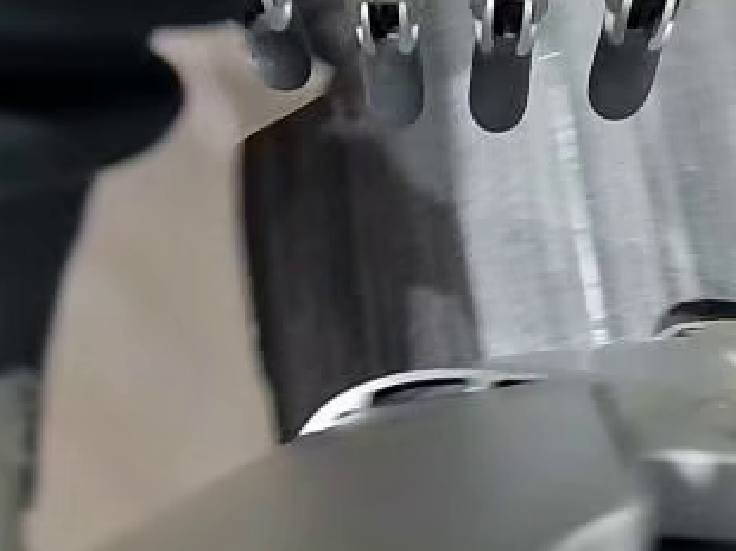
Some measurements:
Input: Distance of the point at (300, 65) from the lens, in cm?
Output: I'd estimate 16.2 cm.
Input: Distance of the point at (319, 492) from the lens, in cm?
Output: I'd estimate 12.4 cm.
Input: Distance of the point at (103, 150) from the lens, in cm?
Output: I'd estimate 6.6 cm.
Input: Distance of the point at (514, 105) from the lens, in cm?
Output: I'd estimate 16.9 cm.
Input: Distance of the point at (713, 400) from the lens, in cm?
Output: I'd estimate 13.9 cm.
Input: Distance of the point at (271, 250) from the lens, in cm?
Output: I'd estimate 82.8 cm.
